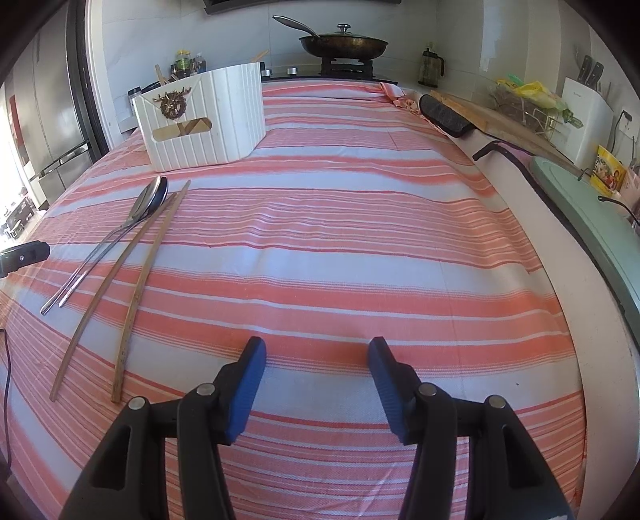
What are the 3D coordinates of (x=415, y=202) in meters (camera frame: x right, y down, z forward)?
(0.091, -0.069, 0.206)

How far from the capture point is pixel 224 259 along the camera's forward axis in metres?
0.166

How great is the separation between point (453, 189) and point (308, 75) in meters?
0.672

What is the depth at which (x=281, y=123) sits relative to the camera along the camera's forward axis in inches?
14.20

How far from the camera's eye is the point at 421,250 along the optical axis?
6.59 inches

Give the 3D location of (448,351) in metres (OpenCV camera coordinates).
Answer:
(0.074, 0.042, 0.119)

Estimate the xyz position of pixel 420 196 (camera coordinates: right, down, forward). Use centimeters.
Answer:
(10.1, -7.7, 21.2)

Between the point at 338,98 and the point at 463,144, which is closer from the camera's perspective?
the point at 463,144

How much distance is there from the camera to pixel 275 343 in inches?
5.01

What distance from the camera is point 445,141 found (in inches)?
12.70

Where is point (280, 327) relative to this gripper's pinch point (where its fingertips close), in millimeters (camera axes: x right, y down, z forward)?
(-21, -9, 4)

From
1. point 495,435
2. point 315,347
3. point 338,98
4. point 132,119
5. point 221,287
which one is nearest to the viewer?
point 495,435

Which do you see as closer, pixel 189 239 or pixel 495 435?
pixel 495 435

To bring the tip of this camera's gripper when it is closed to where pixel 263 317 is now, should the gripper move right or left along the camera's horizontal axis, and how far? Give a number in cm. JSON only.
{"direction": "left", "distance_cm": 3.1}

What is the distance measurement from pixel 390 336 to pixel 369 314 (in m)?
0.018

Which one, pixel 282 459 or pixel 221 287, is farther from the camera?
pixel 221 287

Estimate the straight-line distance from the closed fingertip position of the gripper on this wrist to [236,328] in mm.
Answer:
47

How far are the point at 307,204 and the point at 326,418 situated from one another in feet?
0.544

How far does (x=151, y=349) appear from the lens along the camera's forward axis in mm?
121

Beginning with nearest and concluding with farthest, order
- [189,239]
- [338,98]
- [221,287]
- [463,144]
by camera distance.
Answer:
[221,287] < [189,239] < [463,144] < [338,98]

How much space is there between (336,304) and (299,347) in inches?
1.33

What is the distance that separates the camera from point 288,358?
0.122 metres

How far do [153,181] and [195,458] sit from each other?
0.270m

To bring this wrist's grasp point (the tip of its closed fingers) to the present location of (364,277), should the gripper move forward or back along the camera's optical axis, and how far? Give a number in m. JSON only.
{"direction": "forward", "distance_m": 0.025}

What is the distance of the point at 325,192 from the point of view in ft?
0.709

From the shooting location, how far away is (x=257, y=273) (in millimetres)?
158

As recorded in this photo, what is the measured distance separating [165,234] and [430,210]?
0.239 m
